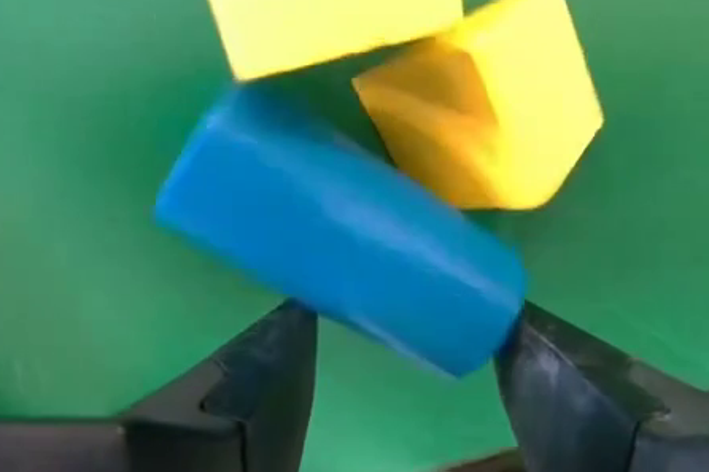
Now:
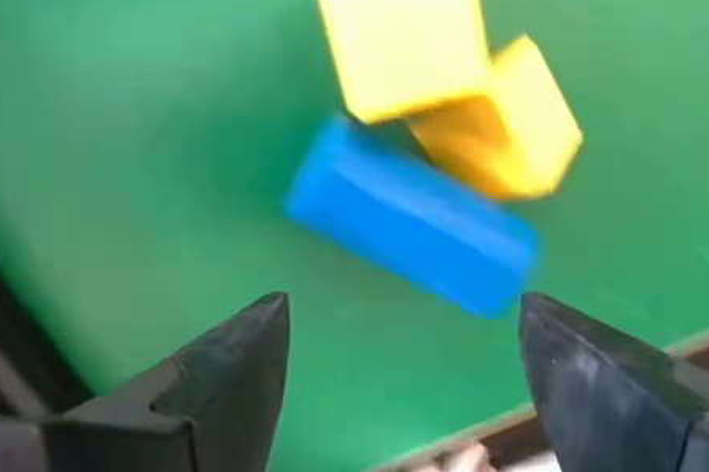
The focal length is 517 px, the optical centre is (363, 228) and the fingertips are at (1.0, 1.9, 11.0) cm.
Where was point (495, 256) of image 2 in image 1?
[459, 294]
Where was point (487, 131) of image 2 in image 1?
[462, 98]
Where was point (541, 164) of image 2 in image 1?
[544, 154]
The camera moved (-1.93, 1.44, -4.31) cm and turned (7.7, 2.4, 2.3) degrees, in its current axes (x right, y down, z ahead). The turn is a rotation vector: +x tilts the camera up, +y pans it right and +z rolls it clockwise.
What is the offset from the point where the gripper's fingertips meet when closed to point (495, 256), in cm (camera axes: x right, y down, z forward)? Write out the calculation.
In image 1: (459, 294)
Lens distortion: small
With the camera's turn undone = (459, 294) rotated by (-7.7, -2.4, -2.3) degrees = (443, 362)
Disparity in y = 362 - 256 = 106 px
Pixels from centre = 362 - 228 = 134 px
Depth = (focal length × move down - pixels from centre × move ahead) / disparity = (517 × 1.44 - 134 × (-4.31)) / 106 = (744.48 - (-577.54)) / 106 = 1322.02 / 106 = 12.5 cm
Right of the camera = (x - centre x) × depth / focal length = (495 - 363) × 12.5 / 517 = 3.2 cm
Down from the camera = (y - centre y) × depth / focal length = (256 - 228) × 12.5 / 517 = 0.7 cm
From the fingertips = (right, down, depth) - fingertips = (3.2, 0.7, 12.5) - (1.0, 1.9, 11.0) = (2.2, -1.2, 1.5) cm
Between the fingers? no
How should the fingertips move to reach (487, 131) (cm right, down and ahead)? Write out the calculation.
In image 1: (462, 98)
Lens distortion: small
With the camera's turn undone = (462, 98) rotated by (-7.7, -2.4, -2.3) degrees = (434, 167)
Disparity in x = 434 - 487 = -53 px
Pixels from centre = 434 - 363 = 71 px
Depth = (focal length × move right - pixels from centre × move ahead) / disparity = (517 × (-1.93) - 71 × (-4.31)) / (-53) = (-997.81 - (-306.01)) / (-53) = -691.8 / (-53) = 13.1 cm
Right of the camera = (x - centre x) × depth / focal length = (487 - 363) × 13.1 / 517 = 3.1 cm
Down from the camera = (y - centre y) × depth / focal length = (131 - 228) × 13.1 / 517 = -2.5 cm
From the fingertips = (right, down, depth) - fingertips = (3.1, -2.5, 13.1) - (1.0, 1.9, 11.0) = (2.1, -4.4, 2.1) cm
Between the fingers? no
